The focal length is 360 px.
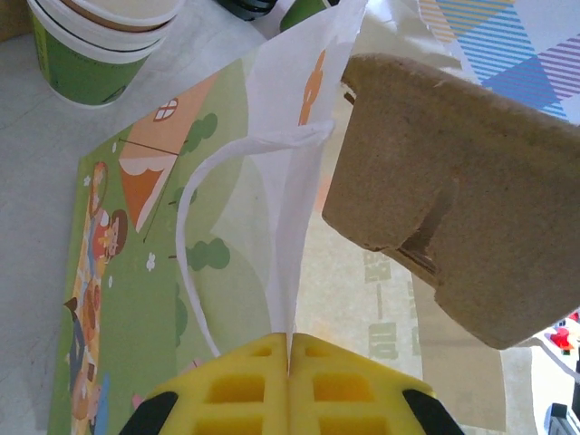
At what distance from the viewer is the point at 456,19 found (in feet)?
1.923

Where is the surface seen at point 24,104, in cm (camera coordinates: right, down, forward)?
(-20.9, -9.1, 28.2)

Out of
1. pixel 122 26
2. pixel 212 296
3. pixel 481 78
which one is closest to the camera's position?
pixel 212 296

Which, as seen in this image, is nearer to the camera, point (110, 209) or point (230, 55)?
point (110, 209)

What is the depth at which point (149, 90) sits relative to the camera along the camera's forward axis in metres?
0.346

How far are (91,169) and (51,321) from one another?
11.9cm

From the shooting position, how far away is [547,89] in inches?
22.77

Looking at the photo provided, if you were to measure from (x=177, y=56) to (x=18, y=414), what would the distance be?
13.32 inches

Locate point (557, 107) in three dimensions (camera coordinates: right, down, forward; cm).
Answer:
(45.4, -18.5, 58.6)

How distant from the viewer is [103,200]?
0.248 metres

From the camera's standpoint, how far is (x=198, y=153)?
6.86 inches

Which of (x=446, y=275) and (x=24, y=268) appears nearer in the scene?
(x=446, y=275)

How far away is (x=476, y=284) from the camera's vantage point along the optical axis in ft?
0.271

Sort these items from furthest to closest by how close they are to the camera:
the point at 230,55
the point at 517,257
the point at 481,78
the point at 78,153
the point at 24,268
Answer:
the point at 481,78, the point at 230,55, the point at 78,153, the point at 24,268, the point at 517,257

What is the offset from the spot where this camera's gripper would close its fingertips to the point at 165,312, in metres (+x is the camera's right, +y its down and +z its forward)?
(-0.060, 0.011, 0.083)

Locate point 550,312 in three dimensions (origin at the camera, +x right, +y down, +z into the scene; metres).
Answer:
(0.057, 0.020, 0.075)

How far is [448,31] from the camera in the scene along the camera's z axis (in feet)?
1.983

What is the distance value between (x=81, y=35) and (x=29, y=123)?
4.55 inches

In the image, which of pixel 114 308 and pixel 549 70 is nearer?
pixel 114 308

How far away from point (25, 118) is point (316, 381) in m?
0.321

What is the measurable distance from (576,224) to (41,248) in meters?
0.318

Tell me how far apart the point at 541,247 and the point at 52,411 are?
12.29 inches

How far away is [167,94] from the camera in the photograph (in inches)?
13.99

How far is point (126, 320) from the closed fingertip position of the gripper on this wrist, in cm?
13.8

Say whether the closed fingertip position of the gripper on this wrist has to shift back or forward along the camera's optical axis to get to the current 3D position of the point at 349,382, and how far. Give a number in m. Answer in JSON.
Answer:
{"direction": "back", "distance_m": 0.022}

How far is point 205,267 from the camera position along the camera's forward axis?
159 millimetres

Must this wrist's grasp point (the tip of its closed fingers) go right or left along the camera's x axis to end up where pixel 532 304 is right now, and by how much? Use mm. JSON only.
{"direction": "right", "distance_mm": 53}
